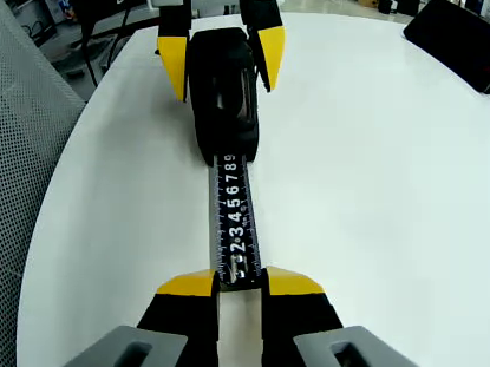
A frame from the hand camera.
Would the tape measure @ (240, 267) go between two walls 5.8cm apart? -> yes
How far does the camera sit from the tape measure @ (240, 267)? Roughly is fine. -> 12cm
